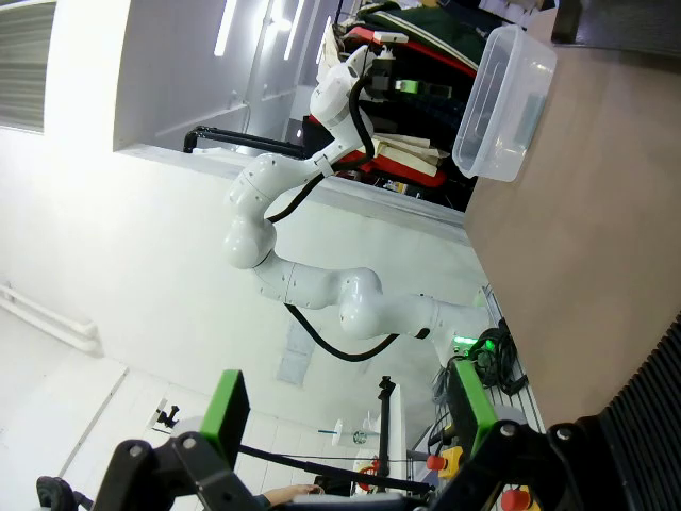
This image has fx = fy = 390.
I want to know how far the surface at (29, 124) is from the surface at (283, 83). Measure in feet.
12.6 feet or so.
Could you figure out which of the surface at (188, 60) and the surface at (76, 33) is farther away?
The surface at (188, 60), it's more distant.
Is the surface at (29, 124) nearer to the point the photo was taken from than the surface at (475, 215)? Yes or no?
No
